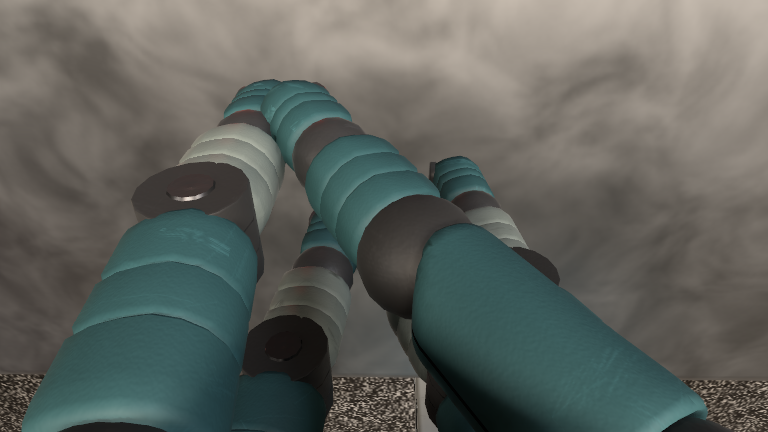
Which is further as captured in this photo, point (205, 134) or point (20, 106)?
point (20, 106)

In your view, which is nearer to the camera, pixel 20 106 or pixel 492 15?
pixel 492 15

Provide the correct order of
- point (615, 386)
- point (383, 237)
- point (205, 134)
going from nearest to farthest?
1. point (615, 386)
2. point (383, 237)
3. point (205, 134)

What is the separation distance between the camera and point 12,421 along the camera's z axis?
76.59 inches

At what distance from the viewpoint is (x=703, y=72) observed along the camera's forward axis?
0.239 metres

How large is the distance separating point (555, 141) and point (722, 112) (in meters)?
0.082

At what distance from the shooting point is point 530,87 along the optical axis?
0.803 ft

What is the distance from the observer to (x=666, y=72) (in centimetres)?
23.9

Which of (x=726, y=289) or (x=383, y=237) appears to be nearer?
(x=383, y=237)

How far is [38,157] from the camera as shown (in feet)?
0.898

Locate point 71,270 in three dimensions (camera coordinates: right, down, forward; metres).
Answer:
(-0.205, 0.036, 0.326)

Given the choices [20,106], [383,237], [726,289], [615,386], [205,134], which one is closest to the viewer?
[615,386]

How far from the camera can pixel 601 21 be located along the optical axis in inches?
8.86

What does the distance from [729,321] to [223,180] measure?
0.385 metres

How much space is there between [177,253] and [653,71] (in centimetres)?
24.6

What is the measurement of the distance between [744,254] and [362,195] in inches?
12.82

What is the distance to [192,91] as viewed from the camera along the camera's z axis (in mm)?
249

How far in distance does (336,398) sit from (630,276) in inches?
65.11

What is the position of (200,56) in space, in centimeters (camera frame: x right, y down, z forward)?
(-8.8, -7.6, 23.8)

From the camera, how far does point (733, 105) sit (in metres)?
0.249

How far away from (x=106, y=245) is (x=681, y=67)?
1.107 ft

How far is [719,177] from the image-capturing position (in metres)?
0.275

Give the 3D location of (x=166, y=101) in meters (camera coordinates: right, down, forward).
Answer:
(-0.110, -0.058, 0.252)
